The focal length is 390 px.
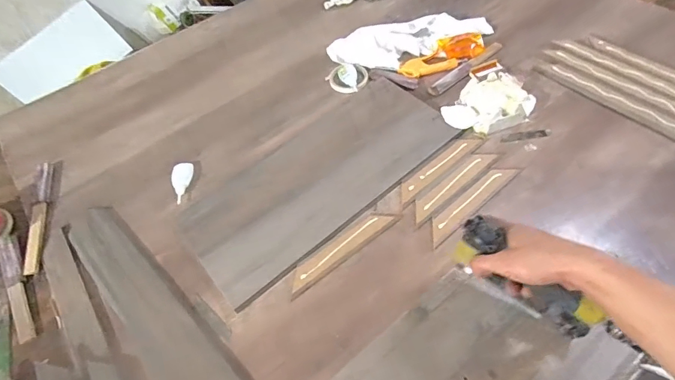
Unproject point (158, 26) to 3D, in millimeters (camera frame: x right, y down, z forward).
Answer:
(-902, -827, 1982)

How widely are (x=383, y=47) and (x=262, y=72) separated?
29.5 centimetres

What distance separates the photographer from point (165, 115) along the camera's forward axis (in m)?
0.875

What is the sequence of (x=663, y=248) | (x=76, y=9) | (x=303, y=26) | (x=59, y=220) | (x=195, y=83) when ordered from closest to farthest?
(x=663, y=248)
(x=59, y=220)
(x=195, y=83)
(x=303, y=26)
(x=76, y=9)

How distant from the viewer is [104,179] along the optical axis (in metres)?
0.810

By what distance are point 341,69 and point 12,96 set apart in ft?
6.066

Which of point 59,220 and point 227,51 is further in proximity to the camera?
point 227,51

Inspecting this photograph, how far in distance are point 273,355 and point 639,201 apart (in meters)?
0.654

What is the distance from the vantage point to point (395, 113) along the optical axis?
2.517ft

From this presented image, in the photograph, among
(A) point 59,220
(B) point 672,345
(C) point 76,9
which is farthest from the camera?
(C) point 76,9

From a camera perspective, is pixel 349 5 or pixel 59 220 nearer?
pixel 59 220

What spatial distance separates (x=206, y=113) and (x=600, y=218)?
80.2 cm

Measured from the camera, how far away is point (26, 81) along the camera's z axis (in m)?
1.866

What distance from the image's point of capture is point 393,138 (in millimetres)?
733

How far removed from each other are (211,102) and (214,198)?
0.281 meters

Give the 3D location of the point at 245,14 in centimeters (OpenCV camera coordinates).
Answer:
(-24.2, -46.4, 103.1)

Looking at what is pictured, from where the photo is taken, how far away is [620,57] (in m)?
0.833

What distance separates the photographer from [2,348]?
0.633 meters

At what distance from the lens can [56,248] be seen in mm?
731

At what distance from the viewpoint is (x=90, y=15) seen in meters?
1.854

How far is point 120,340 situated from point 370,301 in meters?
0.399

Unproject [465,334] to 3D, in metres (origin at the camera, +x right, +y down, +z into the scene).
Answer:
(0.179, 0.202, 0.538)

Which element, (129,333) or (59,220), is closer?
(129,333)
